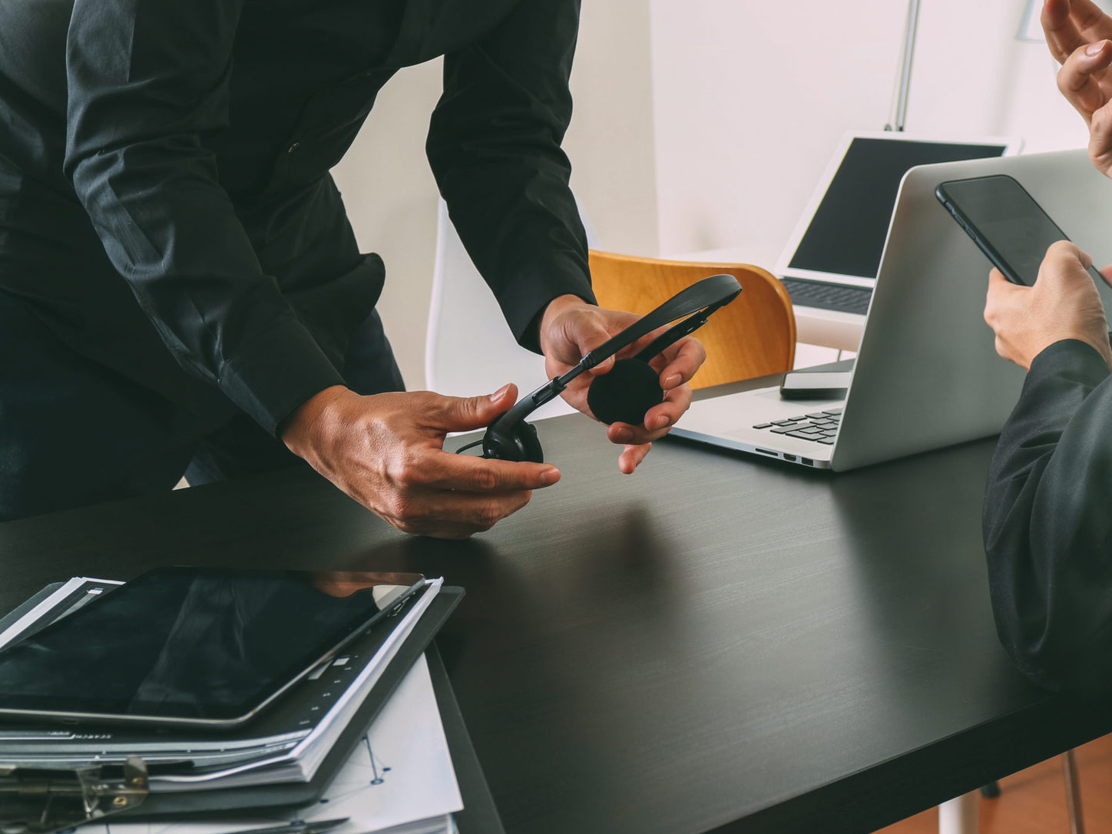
How long is the black voip headset at pixel column 615, row 383 in actual size (cm)? Answer: 19.4 cm
how far away is the silver laptop at pixel column 938, row 326 from the camera in this shot
(Unit: cm) Answer: 114.4 cm
What distance separates the headset headband from the camera (cm)? Answer: 101.5 cm
camera to the black voip headset at pixel column 615, row 383 distance pls
(Unit: cm) Answer: 111.2 cm
how big is the headset headband lengthwise
(Unit: cm) Answer: 16.3 cm
Roughly how far is the black voip headset at pixel column 615, row 383 from the silver laptop at pixel column 938, row 326 in the actual scene (cm)? Answer: 22.3 cm
